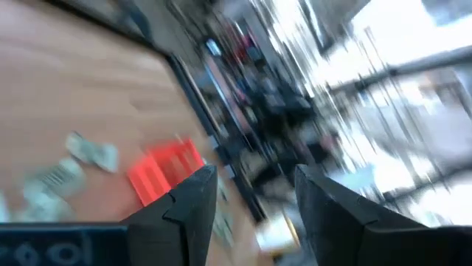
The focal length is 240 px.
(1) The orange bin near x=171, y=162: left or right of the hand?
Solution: left
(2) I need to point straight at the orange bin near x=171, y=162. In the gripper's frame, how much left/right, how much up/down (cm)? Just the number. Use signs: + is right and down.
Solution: -13.6, 14.5
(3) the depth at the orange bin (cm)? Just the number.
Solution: 44.9
